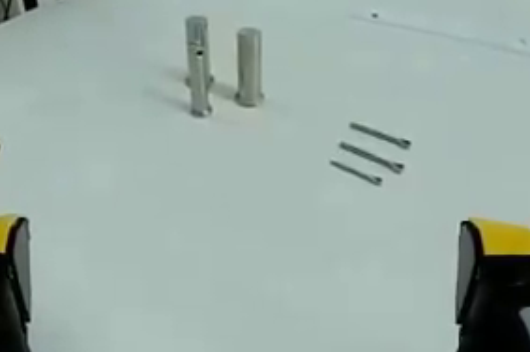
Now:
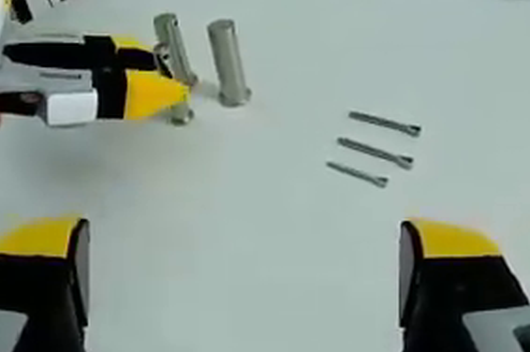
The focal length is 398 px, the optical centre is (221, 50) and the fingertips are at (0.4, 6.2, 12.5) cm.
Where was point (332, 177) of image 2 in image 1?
[334, 174]
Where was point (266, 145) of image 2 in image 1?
[278, 141]
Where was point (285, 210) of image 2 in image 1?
[294, 196]
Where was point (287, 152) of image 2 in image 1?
[294, 150]
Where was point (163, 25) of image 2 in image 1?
[195, 26]
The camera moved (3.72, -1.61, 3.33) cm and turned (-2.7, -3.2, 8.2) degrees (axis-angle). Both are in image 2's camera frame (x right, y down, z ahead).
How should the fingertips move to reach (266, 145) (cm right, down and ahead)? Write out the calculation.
Match in image 1: (278, 141)
Lens distortion: small
Without the rotation = (278, 141) rotated by (2.7, 3.2, -8.2) degrees = (311, 112)
Parallax in x = 311 − 266 = 45 px
Pixels from centre = 311 − 221 = 90 px
Depth = (focal length × move right − pixels from centre × move ahead) ÷ parallax = (398 × 3.72 − 90 × 3.33) ÷ 45 = (1480.56 − 299.7) ÷ 45 = 1180.86 ÷ 45 = 26.2 cm
Right of the camera ≈ 3.1 cm
Down from the camera ≈ 6.4 cm
From the fingertips = (right, down, depth) − fingertips = (3.1, 6.4, 26.2) − (0.4, 6.2, 12.5) = (2.7, 0.2, 13.7) cm
If I closed now, would that point be between the fingertips? no
